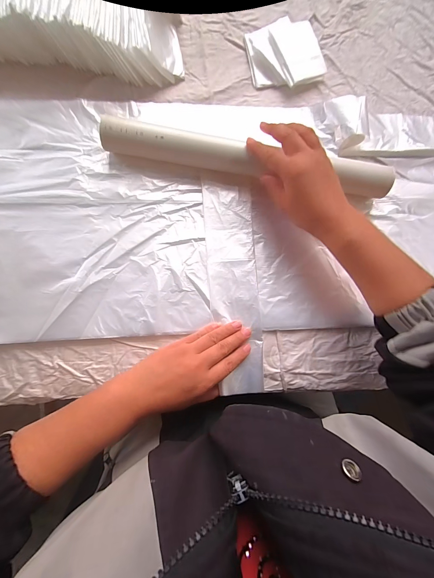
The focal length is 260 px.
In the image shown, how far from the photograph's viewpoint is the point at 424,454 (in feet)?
0.603

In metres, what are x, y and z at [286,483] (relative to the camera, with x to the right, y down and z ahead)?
(0.037, 0.104, 0.138)

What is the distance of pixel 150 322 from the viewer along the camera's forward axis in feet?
1.024

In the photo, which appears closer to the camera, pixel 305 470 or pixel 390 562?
pixel 390 562

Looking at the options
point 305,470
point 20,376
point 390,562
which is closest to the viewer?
point 390,562

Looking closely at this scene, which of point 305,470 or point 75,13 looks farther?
point 75,13

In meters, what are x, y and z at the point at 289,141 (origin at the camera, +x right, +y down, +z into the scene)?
(0.080, -0.163, 0.287)

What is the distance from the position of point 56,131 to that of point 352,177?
0.387m

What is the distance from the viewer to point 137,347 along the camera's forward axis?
31.8 centimetres

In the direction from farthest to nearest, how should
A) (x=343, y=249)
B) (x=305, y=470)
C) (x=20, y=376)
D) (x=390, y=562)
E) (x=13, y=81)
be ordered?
(x=13, y=81) → (x=20, y=376) → (x=343, y=249) → (x=305, y=470) → (x=390, y=562)

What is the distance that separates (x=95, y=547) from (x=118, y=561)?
0.057 ft

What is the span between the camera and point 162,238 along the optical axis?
330mm

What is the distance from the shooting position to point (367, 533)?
0.377 ft

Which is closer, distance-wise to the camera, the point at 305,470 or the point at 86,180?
the point at 305,470

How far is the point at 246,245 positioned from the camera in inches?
13.31

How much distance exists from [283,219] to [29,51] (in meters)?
0.395

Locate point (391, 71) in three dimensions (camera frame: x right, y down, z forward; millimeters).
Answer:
(268, -335, 400)

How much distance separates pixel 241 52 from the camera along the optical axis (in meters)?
0.385

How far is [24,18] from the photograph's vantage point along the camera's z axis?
0.986ft

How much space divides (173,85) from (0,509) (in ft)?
1.632

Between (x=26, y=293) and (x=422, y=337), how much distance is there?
41.3 cm

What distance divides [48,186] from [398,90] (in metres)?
0.520

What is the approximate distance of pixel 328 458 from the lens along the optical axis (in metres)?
0.149
